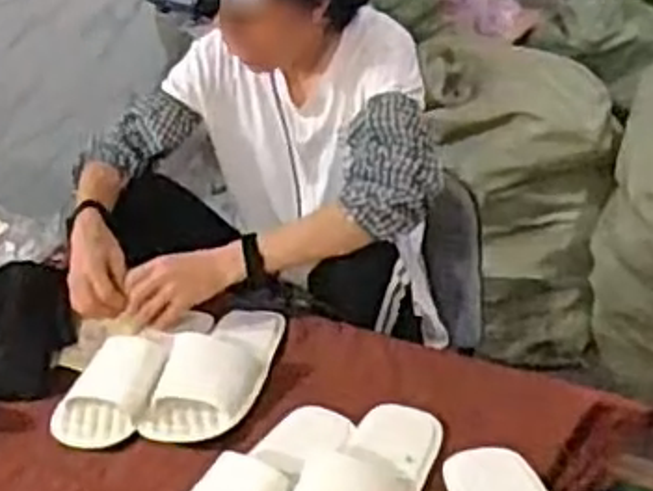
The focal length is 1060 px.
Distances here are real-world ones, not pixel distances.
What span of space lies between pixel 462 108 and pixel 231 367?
146.7cm

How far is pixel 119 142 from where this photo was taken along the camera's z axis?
60.66 inches

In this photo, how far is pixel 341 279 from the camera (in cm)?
143.2

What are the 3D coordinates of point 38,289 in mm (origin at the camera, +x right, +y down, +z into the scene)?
(-402, 61, 1462)

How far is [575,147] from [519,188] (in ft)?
0.525

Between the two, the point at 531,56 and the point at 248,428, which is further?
the point at 531,56

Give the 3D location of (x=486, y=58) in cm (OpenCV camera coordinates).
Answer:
(38.2, -44.8, 253.9)

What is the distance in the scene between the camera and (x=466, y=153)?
250.5cm

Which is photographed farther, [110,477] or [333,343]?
[333,343]

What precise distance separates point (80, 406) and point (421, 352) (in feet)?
1.364

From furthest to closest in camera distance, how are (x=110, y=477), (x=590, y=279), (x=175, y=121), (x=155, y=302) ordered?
(x=590, y=279) > (x=175, y=121) > (x=155, y=302) > (x=110, y=477)

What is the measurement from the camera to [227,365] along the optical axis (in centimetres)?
120.8

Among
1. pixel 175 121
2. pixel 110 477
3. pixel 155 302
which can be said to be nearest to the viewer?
pixel 110 477

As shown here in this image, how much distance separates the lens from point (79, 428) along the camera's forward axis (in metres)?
1.199

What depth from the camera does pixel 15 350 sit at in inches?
53.36

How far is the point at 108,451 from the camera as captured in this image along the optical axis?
46.00 inches

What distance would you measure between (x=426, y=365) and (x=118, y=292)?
15.70 inches

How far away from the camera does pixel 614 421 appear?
1193 millimetres

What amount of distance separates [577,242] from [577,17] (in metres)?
0.731

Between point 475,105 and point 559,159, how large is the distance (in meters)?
0.236

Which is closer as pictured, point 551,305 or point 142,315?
point 142,315

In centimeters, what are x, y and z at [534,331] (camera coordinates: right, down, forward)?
(47.8, 19.8, 247.7)

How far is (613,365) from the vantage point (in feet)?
8.078
